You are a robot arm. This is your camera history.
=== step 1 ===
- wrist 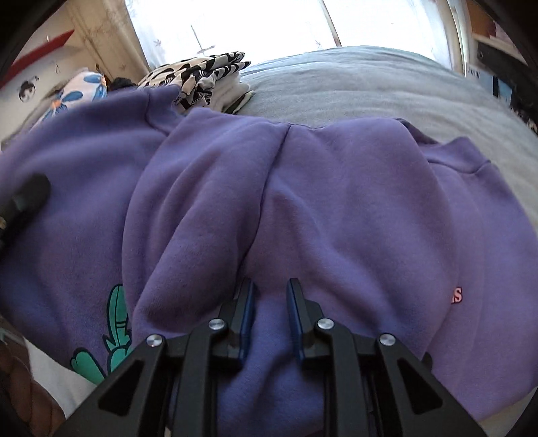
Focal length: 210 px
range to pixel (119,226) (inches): 4.3
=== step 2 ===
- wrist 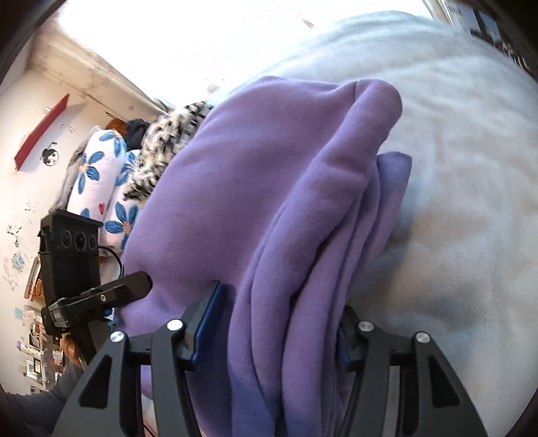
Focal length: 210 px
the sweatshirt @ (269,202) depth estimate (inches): 4.2
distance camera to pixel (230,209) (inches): 4.4
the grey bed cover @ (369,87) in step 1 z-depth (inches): 12.3
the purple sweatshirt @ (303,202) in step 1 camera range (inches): 4.8
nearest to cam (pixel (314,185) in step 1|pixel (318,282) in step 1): pixel (318,282) in step 1
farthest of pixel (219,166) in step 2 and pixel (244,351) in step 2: pixel (219,166) in step 2
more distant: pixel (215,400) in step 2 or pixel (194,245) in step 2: pixel (194,245) in step 2
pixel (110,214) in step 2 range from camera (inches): 28.7
